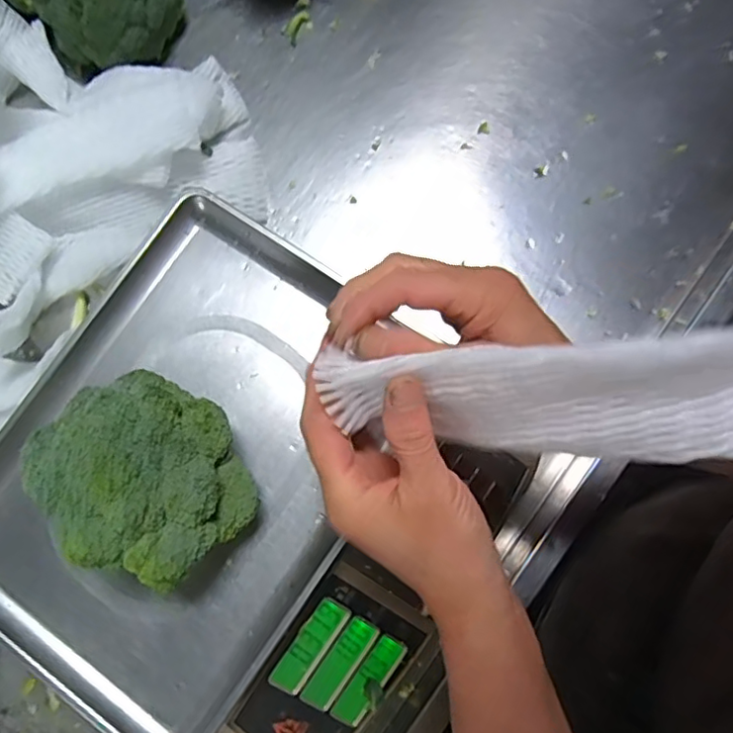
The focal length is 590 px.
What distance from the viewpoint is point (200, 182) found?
21.98 inches

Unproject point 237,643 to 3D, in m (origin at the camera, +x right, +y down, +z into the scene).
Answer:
(-0.085, 0.183, 0.372)

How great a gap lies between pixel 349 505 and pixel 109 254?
1.260 ft

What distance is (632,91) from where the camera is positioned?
592 mm

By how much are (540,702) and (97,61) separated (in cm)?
63.9

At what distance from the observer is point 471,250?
21.64 inches

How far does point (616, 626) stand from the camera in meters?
0.36

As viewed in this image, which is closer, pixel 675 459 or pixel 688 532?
pixel 675 459

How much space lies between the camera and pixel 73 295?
53.1 cm

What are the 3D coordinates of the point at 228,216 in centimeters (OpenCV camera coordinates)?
(-10.4, -11.0, 43.6)

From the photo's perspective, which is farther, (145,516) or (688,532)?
(688,532)

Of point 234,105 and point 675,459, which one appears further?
point 234,105

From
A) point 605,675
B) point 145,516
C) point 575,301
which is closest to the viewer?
point 145,516

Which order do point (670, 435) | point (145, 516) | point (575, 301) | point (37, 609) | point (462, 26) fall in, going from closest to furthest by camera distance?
1. point (670, 435)
2. point (145, 516)
3. point (37, 609)
4. point (575, 301)
5. point (462, 26)

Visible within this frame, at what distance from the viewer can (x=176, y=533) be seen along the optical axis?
0.31 m

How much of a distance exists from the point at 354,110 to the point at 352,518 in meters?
0.45

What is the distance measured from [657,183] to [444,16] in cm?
25.6

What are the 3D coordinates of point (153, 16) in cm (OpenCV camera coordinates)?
(-20.1, -32.5, 55.8)

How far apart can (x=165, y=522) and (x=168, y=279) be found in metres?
0.20

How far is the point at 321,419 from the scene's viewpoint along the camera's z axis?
28.9 cm

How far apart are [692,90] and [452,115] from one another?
222 millimetres

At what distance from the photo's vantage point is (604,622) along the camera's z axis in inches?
14.46

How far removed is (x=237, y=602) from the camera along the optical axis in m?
0.38
